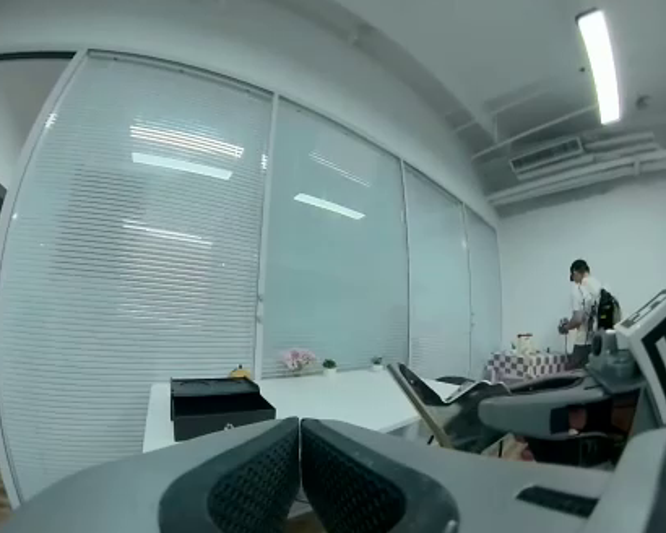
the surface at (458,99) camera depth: 96.6 in
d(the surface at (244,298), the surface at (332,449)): 38.8 in
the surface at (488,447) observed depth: 6.7 in
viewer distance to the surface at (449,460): 2.4 in
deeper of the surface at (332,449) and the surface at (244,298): the surface at (244,298)
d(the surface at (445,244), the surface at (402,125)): 44.1 in
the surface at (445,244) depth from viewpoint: 83.7 in
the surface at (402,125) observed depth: 83.6 in
